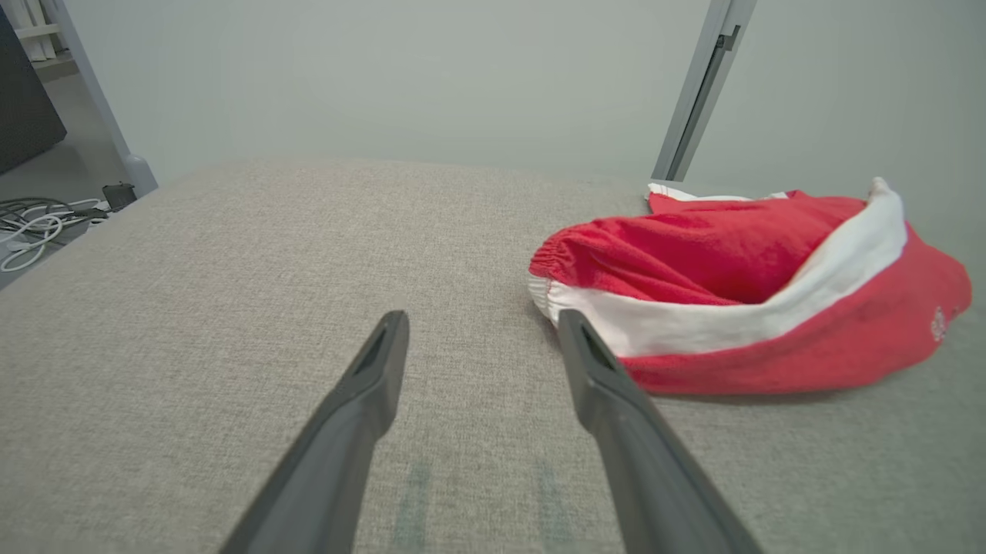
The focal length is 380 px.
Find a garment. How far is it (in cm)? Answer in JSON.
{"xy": [840, 289], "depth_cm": 15.1}
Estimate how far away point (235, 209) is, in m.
0.294
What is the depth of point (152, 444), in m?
0.147
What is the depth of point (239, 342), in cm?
18.7
